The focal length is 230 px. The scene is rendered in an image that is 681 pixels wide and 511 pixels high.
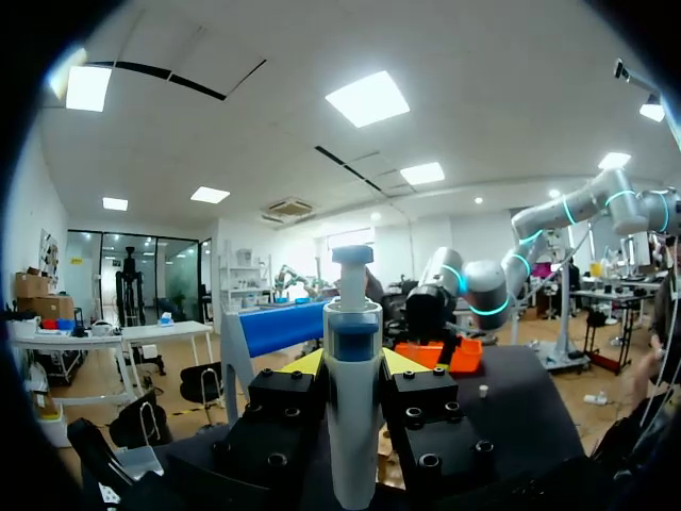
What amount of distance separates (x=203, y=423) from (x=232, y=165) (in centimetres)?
290.7

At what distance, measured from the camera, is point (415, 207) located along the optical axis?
15.069ft

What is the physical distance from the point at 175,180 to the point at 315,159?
215.8 cm

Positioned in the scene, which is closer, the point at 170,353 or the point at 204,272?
the point at 170,353

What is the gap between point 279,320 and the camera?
363 millimetres

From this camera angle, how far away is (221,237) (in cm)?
435.1

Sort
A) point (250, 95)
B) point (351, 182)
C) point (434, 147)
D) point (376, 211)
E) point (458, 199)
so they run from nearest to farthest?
point (250, 95) → point (434, 147) → point (351, 182) → point (458, 199) → point (376, 211)

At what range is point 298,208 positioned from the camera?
436.5cm

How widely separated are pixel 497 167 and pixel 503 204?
1.853 metres

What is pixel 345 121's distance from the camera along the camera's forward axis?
1965mm

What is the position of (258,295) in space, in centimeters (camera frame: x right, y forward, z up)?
(-209.1, 474.4, -65.1)

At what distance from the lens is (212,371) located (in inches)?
37.82

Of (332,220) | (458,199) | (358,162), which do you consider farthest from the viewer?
(332,220)

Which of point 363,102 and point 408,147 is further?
point 408,147

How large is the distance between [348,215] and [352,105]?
129.30 inches

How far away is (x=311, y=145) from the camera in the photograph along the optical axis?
2339 millimetres

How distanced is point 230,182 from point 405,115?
2627 millimetres

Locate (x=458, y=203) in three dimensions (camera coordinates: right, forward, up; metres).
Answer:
(2.268, 4.306, 1.330)

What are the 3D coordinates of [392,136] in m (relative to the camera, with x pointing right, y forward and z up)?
(0.465, 2.250, 1.479)

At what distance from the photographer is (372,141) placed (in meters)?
2.338

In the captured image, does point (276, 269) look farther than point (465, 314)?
Yes

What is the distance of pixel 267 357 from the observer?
293.4cm

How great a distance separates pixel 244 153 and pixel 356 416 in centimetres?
291.0
